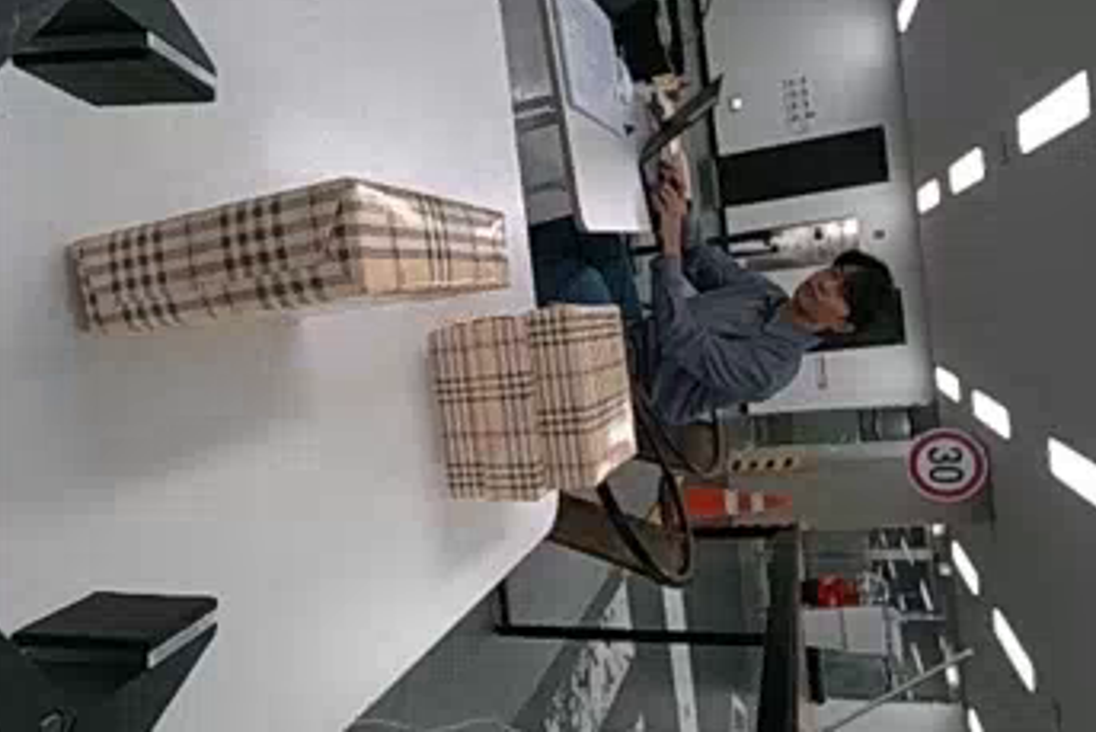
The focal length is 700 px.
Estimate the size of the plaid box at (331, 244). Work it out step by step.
True span: about 13.9 cm
Endpoints: (74, 276), (502, 224)
Apparent span = sqrt((502 - 74)^2 + (276 - 224)^2) = 431 px
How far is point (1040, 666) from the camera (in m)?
5.506
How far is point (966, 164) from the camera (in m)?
5.818
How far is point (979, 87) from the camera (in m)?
5.319
